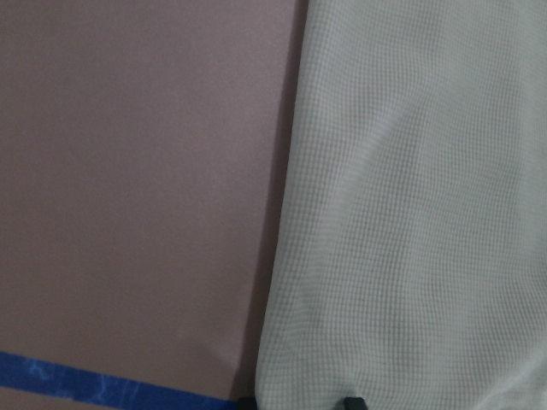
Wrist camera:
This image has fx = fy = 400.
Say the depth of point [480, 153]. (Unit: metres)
Estimated at 0.198 m.
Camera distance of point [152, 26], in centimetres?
Around 14.3 cm.
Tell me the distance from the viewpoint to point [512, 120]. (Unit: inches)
Its depth is about 8.1 in.
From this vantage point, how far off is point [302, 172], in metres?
Its depth is about 0.157 m.
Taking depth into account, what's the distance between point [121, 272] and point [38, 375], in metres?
Close to 0.040 m.
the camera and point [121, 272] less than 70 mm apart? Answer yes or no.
no
